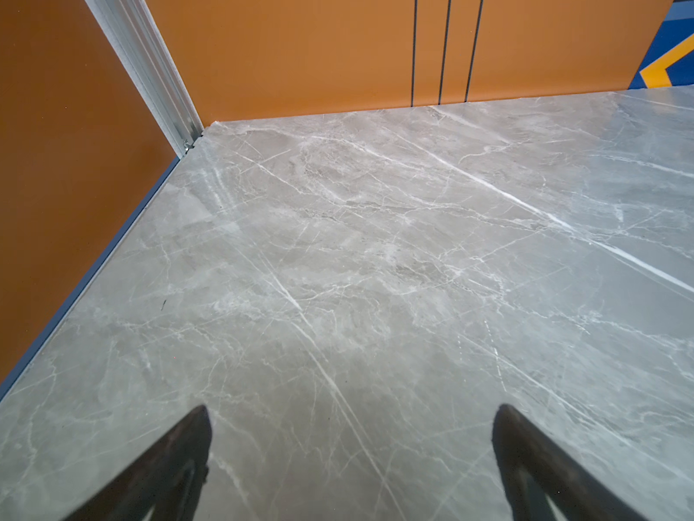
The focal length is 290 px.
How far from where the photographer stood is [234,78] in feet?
1.339

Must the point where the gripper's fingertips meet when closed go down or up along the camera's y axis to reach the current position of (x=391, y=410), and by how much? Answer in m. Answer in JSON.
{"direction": "down", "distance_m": 0.028}

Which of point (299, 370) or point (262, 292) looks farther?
point (262, 292)

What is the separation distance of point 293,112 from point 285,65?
0.184 feet

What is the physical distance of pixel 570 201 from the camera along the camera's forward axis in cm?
24.5

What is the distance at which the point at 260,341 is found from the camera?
0.658 feet

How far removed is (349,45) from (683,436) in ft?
1.439

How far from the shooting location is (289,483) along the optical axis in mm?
149

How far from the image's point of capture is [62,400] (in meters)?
0.194

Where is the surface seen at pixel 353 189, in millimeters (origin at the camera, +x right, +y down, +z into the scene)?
(7, -68, 294)

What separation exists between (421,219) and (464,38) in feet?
0.830

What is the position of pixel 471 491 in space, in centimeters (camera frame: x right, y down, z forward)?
(5.9, 10.2, 13.6)

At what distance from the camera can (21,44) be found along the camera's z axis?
0.256m

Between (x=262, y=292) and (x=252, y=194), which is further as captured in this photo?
(x=252, y=194)

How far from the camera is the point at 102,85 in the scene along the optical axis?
12.73 inches

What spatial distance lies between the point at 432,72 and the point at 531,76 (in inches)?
5.06

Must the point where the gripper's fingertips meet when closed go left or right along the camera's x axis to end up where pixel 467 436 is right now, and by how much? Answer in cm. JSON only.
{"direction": "right", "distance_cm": 6.0}

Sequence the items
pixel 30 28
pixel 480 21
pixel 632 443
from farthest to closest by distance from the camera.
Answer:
pixel 480 21 > pixel 30 28 > pixel 632 443

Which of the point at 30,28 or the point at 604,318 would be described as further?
the point at 30,28

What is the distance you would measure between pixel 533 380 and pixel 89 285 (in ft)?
1.140

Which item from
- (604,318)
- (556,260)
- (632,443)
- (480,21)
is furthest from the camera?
(480,21)

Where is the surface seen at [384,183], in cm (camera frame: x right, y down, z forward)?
(3.9, -7.4, 29.5)

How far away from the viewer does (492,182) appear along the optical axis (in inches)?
10.75

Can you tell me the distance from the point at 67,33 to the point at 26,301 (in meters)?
0.244

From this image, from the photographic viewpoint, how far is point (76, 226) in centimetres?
29.1

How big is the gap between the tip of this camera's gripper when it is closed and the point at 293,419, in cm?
8.7

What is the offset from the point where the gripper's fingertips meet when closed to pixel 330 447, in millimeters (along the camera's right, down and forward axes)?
(-11, 43, 62)
